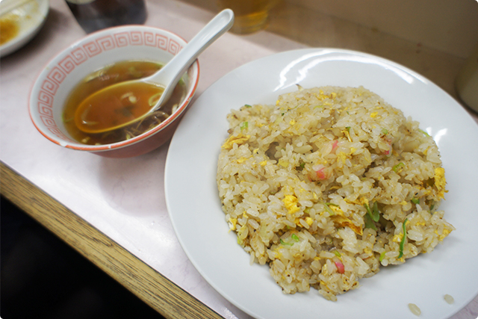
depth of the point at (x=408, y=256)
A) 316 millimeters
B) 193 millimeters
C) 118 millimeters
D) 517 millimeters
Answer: B
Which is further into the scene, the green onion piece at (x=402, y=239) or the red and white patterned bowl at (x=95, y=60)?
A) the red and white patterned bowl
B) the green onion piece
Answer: A
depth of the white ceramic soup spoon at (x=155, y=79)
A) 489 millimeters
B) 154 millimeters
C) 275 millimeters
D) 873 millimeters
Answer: C
